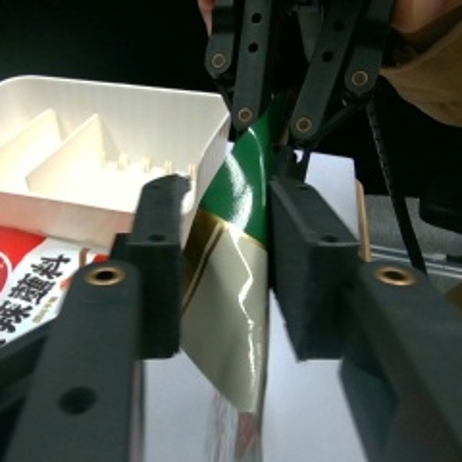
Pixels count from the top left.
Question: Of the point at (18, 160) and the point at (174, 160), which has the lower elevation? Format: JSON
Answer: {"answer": "point at (174, 160)"}

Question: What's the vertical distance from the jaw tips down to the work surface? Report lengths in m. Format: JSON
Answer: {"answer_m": 0.171}

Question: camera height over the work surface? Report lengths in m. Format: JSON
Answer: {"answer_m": 0.233}

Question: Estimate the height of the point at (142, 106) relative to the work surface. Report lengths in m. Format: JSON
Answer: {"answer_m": 0.080}

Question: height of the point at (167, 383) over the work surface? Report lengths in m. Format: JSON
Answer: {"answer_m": 0.000}

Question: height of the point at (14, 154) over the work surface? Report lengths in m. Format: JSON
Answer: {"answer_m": 0.052}

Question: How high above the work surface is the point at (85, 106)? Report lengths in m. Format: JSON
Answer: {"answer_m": 0.074}

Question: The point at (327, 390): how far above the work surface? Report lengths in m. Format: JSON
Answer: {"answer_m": 0.000}

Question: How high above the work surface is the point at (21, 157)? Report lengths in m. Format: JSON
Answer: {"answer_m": 0.046}

